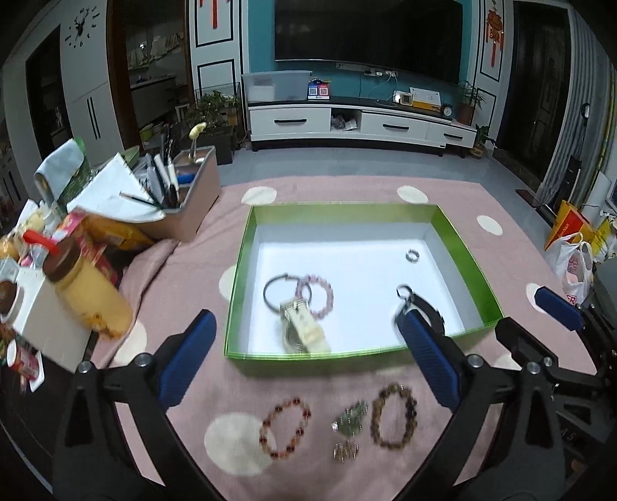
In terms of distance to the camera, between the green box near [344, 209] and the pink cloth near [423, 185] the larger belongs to the pink cloth.
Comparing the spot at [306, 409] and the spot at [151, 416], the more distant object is the spot at [306, 409].
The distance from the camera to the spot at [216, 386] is 0.204 meters.
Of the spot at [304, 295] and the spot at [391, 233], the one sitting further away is the spot at [391, 233].
